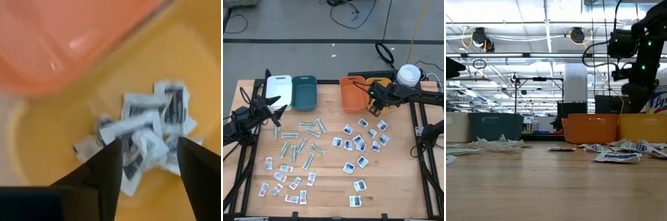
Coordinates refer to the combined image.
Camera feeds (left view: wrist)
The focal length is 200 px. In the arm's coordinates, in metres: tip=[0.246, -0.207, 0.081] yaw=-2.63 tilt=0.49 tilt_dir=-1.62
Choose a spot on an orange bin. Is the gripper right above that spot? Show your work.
Orange bin: at (44, 37)
Going straight down, the gripper lands at: (118, 136)
Offset right in the image ≈ -0.065 m
Offset up in the image ≈ 0.084 m
Image right, in the arm's axes = (cos(yaw), sin(yaw)) = (cos(-2.63), sin(-2.63)) = (-0.872, -0.490)
Image up, in the arm's axes = (-sin(yaw), cos(yaw)) = (0.490, -0.872)
Move = offset right × image right + offset up × image up = -0.065 × (-0.872, -0.490) + 0.084 × (0.490, -0.872) = (0.098, -0.041) m
New position = tip + move = (0.246, -0.207) + (0.098, -0.041) = (0.344, -0.248) m
Distance to move = √(0.098² + (-0.041)²) = 0.106 m
Lined up (within 0.02 m)? 0.106 ≥ 0.02, so no
